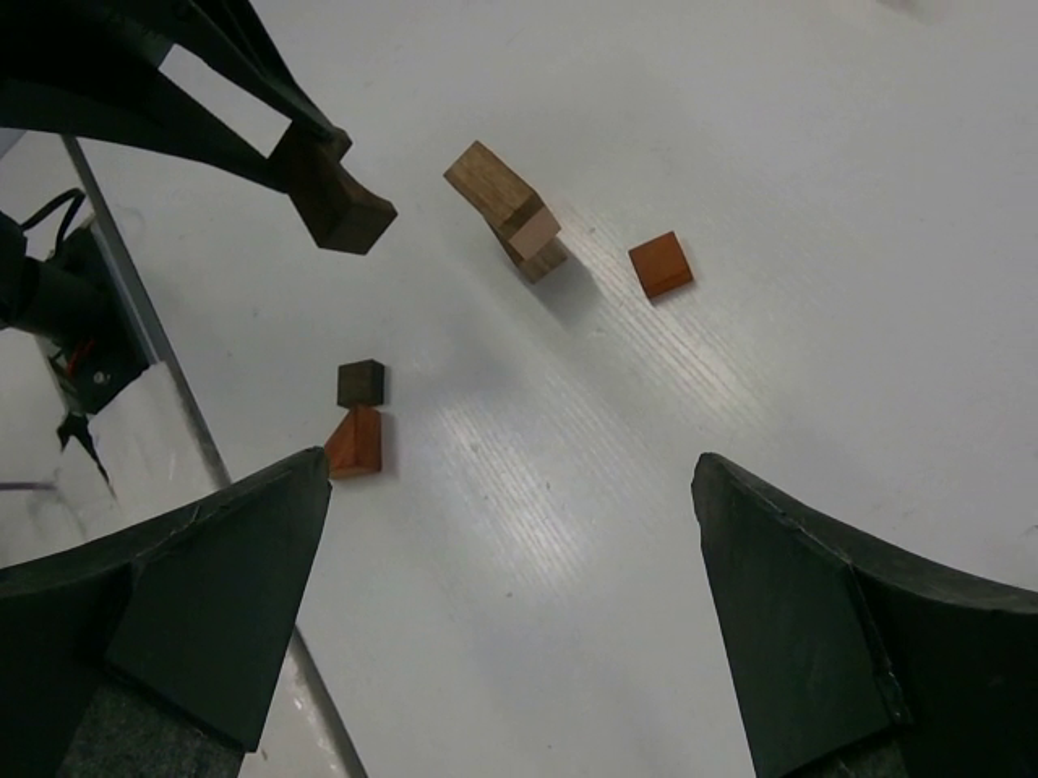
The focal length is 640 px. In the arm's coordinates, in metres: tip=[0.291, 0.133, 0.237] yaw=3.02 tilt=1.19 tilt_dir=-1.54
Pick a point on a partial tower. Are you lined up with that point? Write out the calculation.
Partial tower: at (513, 214)
Going straight down, the gripper lands at: (677, 529)
Gap right in the image ~ -0.067 m
Gap up in the image ~ 0.168 m
Image right, in the arm's axes = (cos(yaw), sin(yaw)) = (cos(3.02), sin(3.02)) = (-0.993, 0.121)
Image up, in the arm's axes = (-sin(yaw), cos(yaw)) = (-0.121, -0.993)
Move = gap right * image right + gap up * image up = -0.067 * (-0.993, 0.121) + 0.168 * (-0.121, -0.993) = (0.046, -0.175) m
Target = tip + move = (0.291, 0.133) + (0.046, -0.175) = (0.337, -0.042) m
Distance to move = sqrt(0.046**2 + (-0.175)**2) = 0.181 m
Lined up (within 0.02 m)? 0.181 >= 0.02, so no
